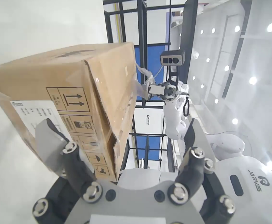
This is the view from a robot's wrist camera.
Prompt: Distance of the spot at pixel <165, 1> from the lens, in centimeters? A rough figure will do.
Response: Its depth is about 220cm.

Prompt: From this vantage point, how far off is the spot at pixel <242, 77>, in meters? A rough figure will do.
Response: I'd say 4.14m.

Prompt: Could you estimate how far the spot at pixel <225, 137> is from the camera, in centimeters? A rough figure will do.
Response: I'd say 54cm.

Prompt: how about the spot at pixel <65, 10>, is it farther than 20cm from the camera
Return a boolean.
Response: true

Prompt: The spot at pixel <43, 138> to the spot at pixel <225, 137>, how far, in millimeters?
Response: Just about 695mm.

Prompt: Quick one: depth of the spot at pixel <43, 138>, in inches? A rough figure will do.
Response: 3in.

